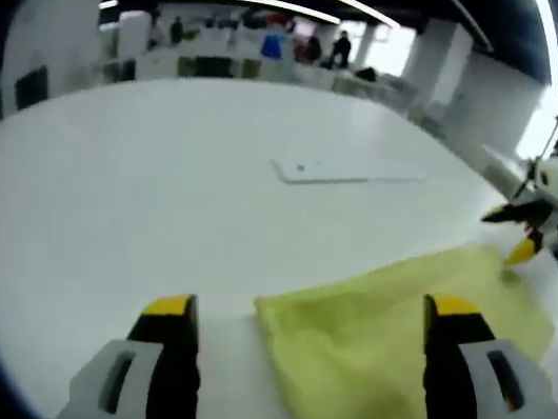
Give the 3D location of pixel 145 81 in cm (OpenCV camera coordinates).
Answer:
(-45.7, -40.8, 55.3)

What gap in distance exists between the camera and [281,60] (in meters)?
1.67

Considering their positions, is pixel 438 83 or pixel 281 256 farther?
pixel 438 83

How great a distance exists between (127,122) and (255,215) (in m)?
0.33

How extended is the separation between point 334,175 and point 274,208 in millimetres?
119

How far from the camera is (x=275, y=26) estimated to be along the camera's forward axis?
517.7 centimetres

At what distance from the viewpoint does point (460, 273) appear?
18.6 cm

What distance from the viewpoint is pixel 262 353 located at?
125 mm

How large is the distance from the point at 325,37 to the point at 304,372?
7863 millimetres

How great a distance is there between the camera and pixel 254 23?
429.8 cm

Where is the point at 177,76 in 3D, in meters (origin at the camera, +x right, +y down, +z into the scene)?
(-0.957, -1.166, 1.604)

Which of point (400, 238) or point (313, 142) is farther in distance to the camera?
point (313, 142)

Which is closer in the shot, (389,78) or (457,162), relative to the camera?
(457,162)

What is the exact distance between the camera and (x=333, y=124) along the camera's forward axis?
0.48 m

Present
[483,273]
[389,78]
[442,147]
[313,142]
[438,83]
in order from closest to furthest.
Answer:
[483,273] → [313,142] → [442,147] → [389,78] → [438,83]

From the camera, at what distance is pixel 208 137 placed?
32.3cm

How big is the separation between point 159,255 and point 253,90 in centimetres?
58.4

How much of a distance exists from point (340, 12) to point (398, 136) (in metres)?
7.22

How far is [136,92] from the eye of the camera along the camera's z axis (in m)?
0.46

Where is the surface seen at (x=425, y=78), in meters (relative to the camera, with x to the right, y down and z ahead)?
(2.637, -2.456, 2.954)

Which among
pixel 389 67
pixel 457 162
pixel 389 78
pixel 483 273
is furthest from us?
pixel 389 67

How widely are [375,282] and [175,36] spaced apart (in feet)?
21.83

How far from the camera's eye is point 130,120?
0.33 metres
